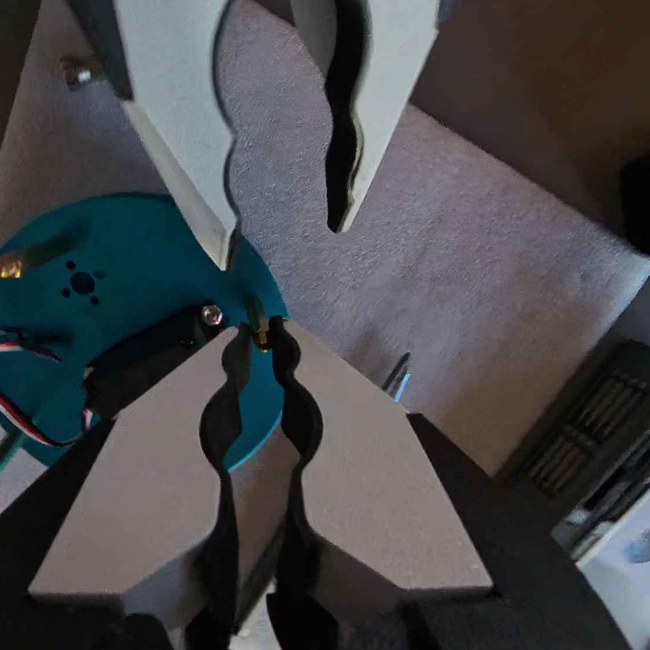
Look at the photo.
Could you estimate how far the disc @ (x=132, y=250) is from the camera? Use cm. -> Around 16.1 cm.
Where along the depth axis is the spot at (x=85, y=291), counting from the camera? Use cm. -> About 16.1 cm from the camera.
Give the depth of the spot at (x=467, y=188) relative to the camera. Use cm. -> Close to 22.0 cm.
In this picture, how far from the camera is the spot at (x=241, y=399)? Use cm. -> Around 18.5 cm.
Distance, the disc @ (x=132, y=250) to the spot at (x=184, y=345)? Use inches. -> Approximately 1.6 in.
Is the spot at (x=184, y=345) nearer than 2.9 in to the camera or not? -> no
